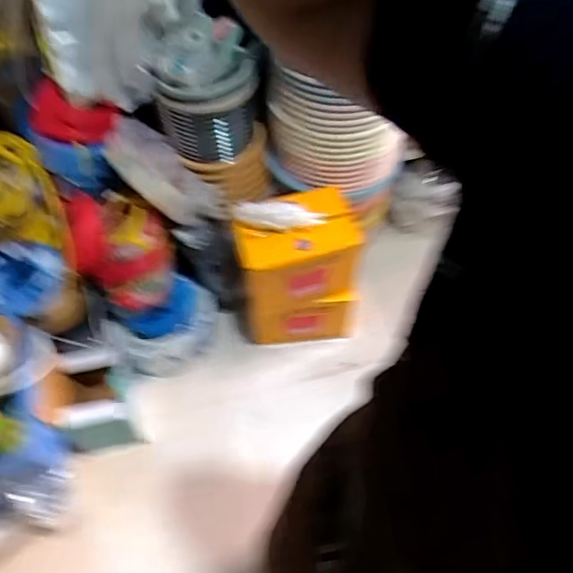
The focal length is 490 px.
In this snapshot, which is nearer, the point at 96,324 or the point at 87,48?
the point at 87,48

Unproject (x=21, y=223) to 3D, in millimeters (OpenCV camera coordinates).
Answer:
(-724, -172, 1342)

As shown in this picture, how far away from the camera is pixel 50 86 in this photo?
1142 millimetres

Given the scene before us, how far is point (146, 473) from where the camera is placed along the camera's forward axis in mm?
1415

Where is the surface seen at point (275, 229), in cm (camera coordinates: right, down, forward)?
(-2.8, -14.6, 126.4)

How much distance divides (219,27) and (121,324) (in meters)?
0.89

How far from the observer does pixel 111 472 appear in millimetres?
1403

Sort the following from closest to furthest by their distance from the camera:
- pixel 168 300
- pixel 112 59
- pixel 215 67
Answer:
1. pixel 215 67
2. pixel 112 59
3. pixel 168 300

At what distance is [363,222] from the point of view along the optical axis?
151.8 centimetres

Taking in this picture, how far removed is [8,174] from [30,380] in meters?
0.62

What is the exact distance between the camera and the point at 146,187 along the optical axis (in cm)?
125.3

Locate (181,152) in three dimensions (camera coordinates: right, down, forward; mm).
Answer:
(-280, -358, 1315)

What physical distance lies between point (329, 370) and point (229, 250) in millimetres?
500

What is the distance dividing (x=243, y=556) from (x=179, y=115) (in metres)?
1.14

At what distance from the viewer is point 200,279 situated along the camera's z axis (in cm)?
151.2

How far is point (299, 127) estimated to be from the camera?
1218mm

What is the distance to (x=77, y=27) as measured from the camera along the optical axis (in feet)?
3.85

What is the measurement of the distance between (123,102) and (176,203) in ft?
0.93

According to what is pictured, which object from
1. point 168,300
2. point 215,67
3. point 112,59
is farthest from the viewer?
point 168,300

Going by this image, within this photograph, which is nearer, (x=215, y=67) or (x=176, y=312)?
(x=215, y=67)

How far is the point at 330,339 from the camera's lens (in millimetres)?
1616

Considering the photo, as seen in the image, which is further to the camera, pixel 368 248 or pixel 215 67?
pixel 368 248

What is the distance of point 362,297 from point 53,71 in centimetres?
102.1
